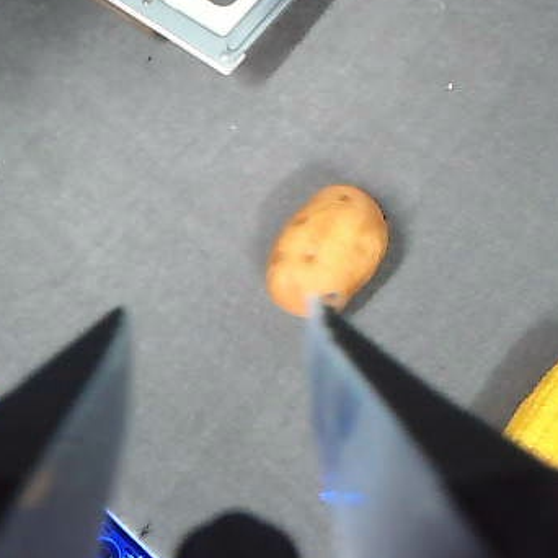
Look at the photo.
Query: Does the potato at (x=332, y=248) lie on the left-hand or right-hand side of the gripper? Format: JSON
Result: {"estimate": "right"}
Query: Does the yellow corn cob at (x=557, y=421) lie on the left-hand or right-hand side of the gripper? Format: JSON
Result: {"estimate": "right"}
